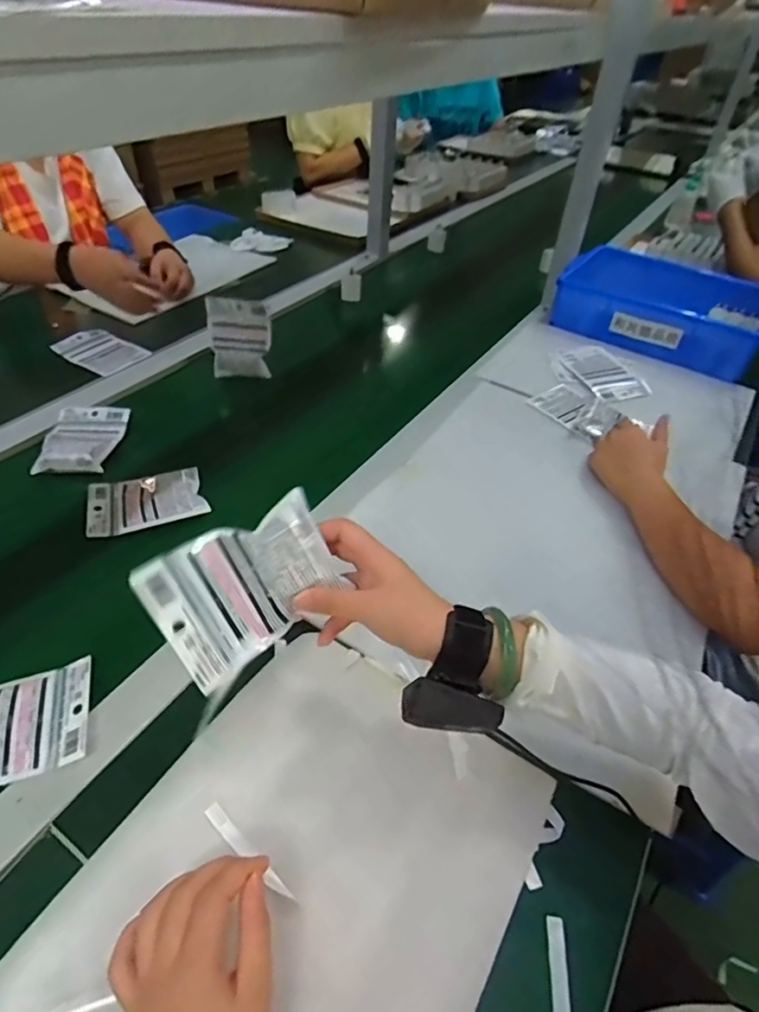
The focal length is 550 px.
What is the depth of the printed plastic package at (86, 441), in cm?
75.3
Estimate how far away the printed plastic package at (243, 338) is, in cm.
88.3
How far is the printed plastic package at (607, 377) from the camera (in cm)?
94.5
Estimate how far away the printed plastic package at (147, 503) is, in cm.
67.8
